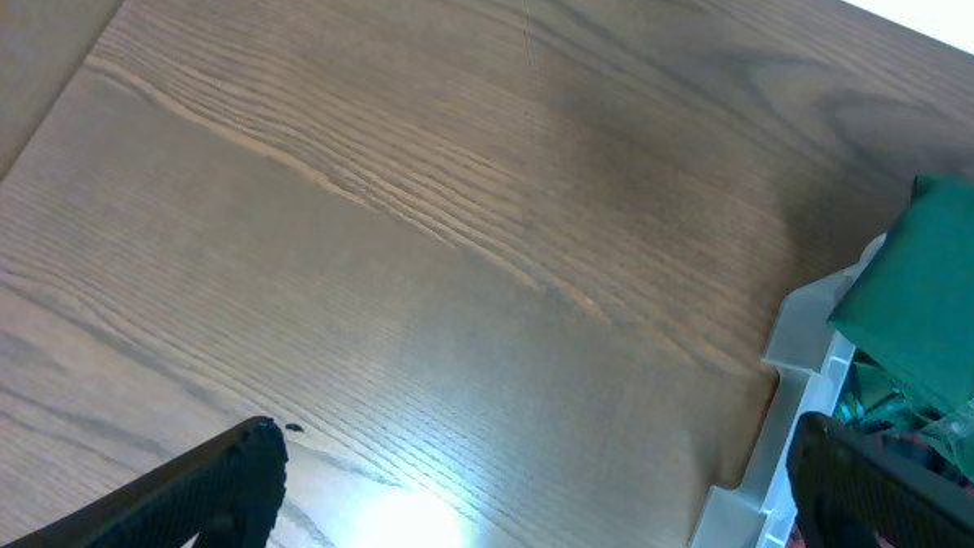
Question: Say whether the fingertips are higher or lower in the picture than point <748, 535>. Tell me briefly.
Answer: The fingertips are higher in the picture.

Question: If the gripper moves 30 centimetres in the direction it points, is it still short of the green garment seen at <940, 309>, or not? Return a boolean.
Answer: false

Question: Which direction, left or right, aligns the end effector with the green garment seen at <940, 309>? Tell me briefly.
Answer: Right, judging by the image.

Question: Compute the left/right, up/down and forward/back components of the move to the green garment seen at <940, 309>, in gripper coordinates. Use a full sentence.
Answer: Move the gripper 22.6 centimetres to the right, 7.9 centimetres down and 17.3 centimetres forward.

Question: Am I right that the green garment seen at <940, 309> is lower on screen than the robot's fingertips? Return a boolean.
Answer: False.

